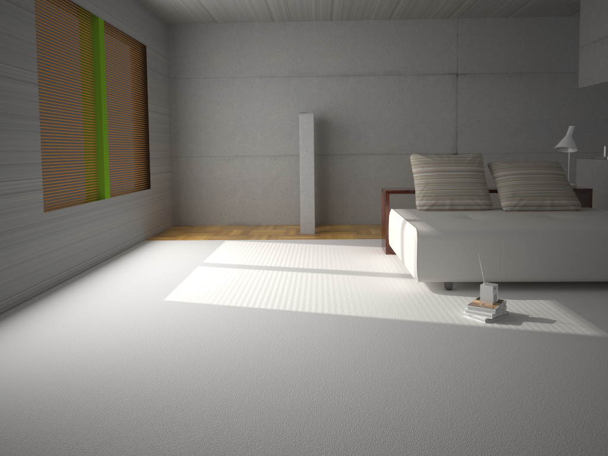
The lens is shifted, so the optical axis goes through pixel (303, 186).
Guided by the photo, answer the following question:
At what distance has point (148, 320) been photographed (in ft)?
12.0

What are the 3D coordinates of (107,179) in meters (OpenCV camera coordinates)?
(-2.15, -0.08, 5.74)

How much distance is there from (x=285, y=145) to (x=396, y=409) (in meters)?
6.10

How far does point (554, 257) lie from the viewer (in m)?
4.20

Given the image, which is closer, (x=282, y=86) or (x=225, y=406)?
(x=225, y=406)

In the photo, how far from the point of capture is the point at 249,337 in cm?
329

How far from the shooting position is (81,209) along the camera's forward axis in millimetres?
5121

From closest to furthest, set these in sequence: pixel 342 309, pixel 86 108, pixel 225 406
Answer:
pixel 225 406 < pixel 342 309 < pixel 86 108

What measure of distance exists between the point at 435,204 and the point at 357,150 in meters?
2.86

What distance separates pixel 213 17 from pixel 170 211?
3.00 meters

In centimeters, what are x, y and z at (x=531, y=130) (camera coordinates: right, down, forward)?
(350, -85, 806)

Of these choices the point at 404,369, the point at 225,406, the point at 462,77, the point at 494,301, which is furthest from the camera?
the point at 462,77

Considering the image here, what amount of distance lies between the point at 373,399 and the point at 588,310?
2.15 meters

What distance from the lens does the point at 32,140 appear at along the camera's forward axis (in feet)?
14.0

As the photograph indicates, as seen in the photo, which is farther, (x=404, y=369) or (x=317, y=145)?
(x=317, y=145)

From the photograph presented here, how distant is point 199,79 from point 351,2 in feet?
8.72

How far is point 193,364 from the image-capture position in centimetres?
288

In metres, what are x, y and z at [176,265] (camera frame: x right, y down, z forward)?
(-1.32, 0.82, 5.42)

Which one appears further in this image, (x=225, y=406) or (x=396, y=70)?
(x=396, y=70)

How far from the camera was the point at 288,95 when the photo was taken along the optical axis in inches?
321

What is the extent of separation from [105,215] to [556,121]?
6.59 m

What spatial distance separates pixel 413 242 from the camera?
14.0 ft

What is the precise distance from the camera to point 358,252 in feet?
19.7
